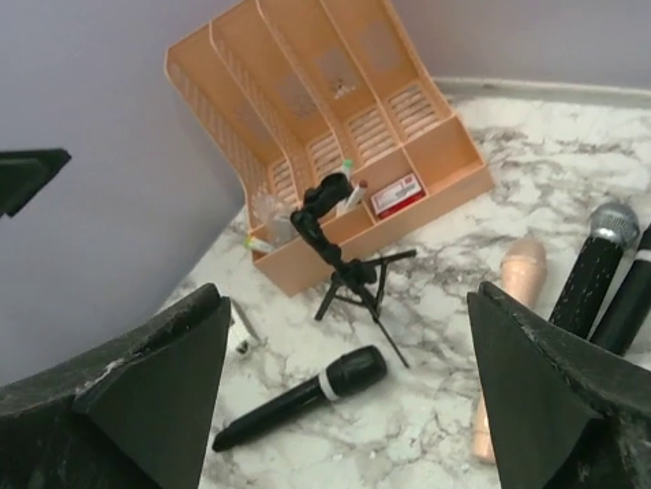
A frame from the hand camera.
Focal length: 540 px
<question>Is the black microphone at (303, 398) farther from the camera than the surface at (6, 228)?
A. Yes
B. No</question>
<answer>B</answer>
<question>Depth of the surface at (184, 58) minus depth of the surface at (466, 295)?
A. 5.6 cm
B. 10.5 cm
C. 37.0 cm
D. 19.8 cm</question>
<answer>D</answer>
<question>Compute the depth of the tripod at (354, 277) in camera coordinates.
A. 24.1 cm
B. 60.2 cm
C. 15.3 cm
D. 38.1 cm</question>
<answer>B</answer>
